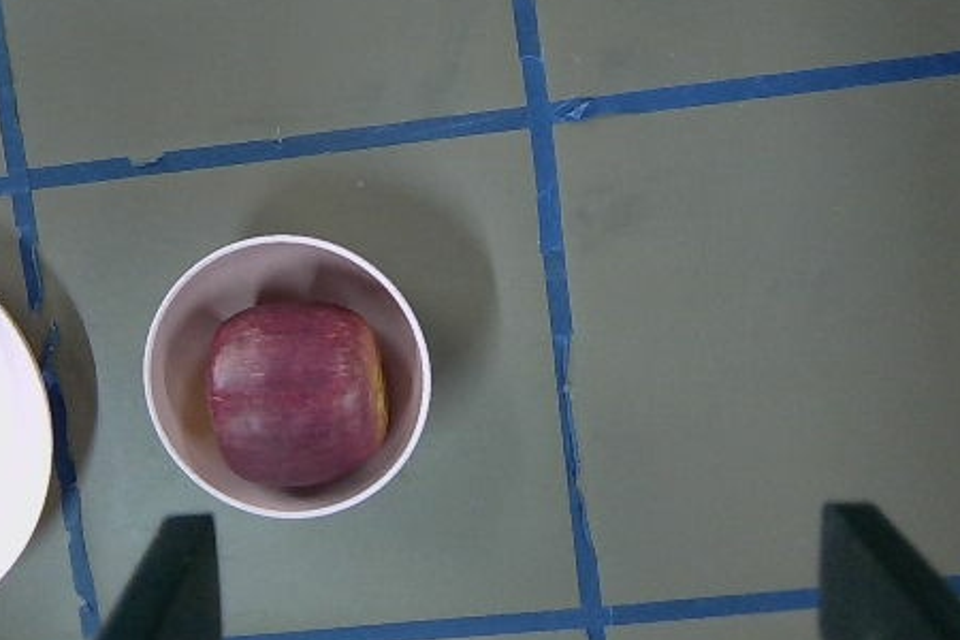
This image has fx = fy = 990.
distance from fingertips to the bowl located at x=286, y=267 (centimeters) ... 28.8
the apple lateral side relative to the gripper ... left
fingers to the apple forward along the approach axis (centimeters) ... 24.0
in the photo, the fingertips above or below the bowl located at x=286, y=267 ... below
